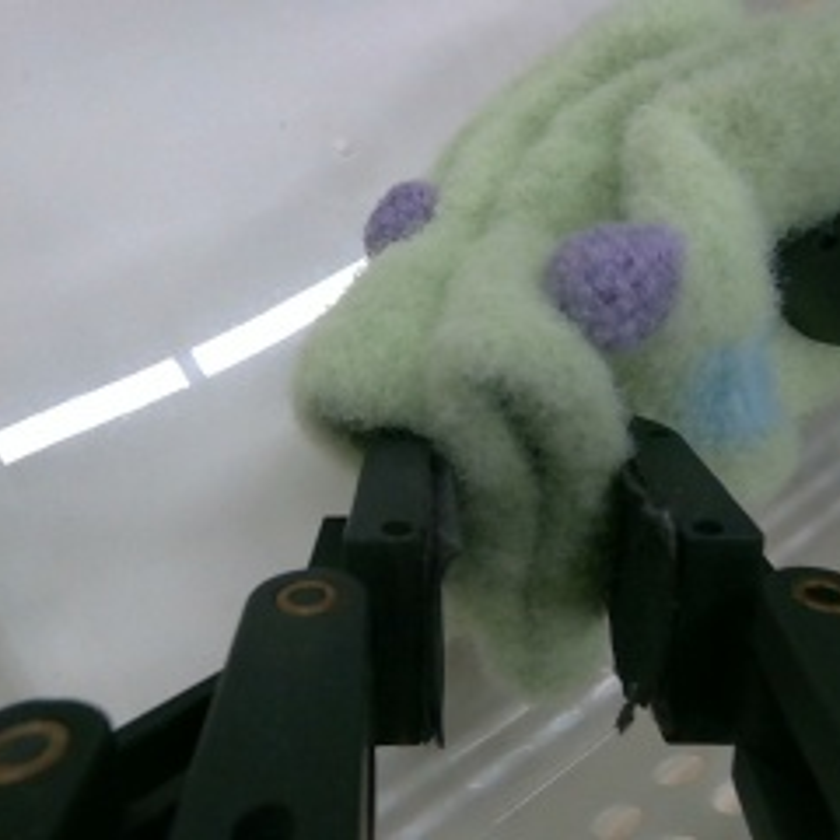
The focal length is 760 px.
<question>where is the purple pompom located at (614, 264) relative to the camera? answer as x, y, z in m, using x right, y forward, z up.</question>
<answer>0.017, 0.083, 0.017</answer>
